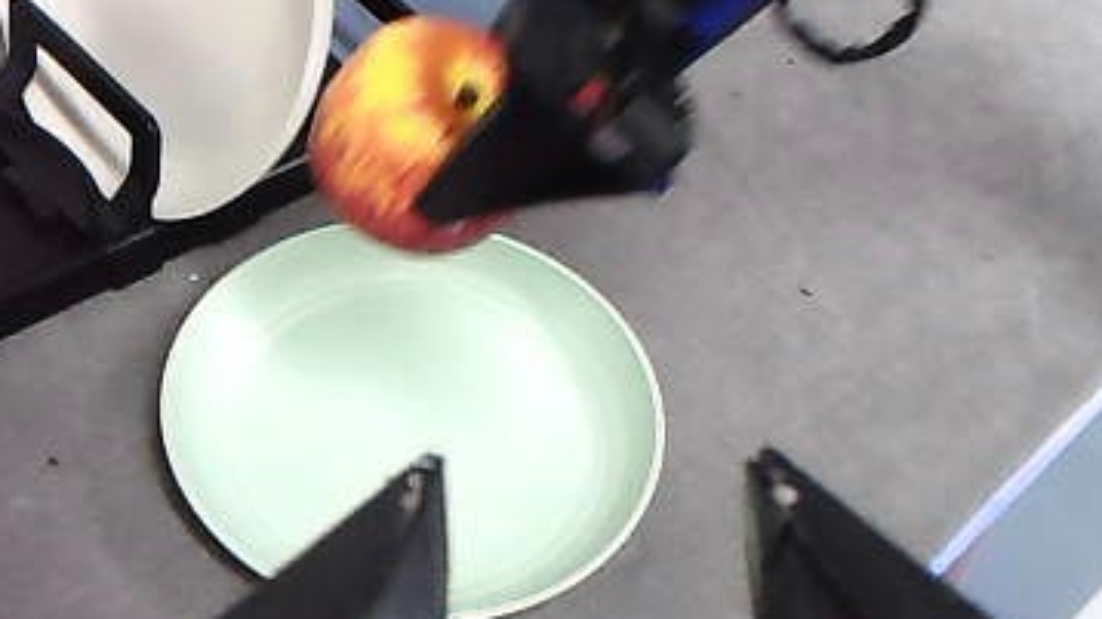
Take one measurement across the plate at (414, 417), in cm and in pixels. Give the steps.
Actual size: about 20.2 cm
Edges: (168, 355), (659, 473)
Size in pixels = sqrt((659 - 168)^2 + (473 - 355)^2) = 505 px
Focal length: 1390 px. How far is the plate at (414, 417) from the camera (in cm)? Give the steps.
Depth = focal length * actual size / size in pixels = 1390 * 20.2 / 505 = 55.6 cm
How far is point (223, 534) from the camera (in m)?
0.508
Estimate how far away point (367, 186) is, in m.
0.433
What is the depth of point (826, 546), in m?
0.108
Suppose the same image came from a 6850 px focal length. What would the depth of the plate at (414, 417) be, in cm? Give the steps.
Depth = focal length * actual size / size in pixels = 6850 * 20.2 / 505 = 274.0 cm
